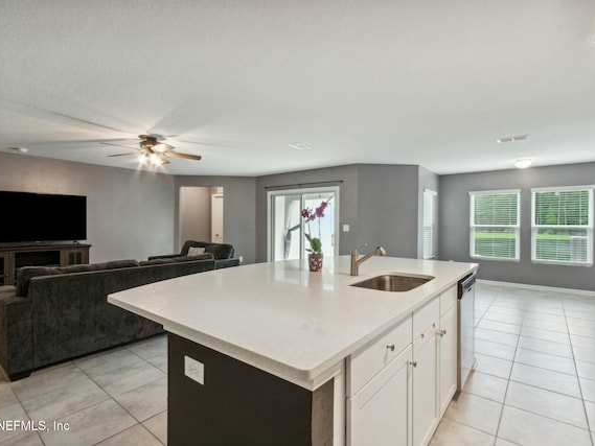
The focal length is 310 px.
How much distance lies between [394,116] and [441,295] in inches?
74.9

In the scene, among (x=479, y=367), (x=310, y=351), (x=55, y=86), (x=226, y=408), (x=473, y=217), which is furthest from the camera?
(x=473, y=217)

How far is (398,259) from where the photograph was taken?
3.15 m

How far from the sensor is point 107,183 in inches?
233

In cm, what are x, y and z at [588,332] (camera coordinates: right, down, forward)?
(339, 128, 368)

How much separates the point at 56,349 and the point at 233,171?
4686mm

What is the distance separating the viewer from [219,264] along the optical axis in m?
4.97

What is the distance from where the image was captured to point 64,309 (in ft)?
8.48

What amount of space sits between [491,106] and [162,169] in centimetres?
588

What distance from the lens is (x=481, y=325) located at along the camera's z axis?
12.9ft

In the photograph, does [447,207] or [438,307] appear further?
[447,207]

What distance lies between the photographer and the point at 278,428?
39.0 inches

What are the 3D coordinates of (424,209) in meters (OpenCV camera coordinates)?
(2.46, -0.27, 6.06)

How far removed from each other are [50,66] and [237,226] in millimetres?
5403

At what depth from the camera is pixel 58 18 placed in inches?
62.6

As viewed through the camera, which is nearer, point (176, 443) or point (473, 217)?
point (176, 443)

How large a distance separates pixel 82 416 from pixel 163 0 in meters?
2.54

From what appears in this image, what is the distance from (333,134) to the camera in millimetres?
3745

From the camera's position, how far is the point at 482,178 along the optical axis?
6.51 metres

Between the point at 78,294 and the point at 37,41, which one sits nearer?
the point at 37,41

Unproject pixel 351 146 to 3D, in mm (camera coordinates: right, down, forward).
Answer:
(766, -1082, 4368)

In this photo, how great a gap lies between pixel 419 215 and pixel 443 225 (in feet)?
5.31

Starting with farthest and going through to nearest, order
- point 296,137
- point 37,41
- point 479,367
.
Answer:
point 296,137
point 479,367
point 37,41
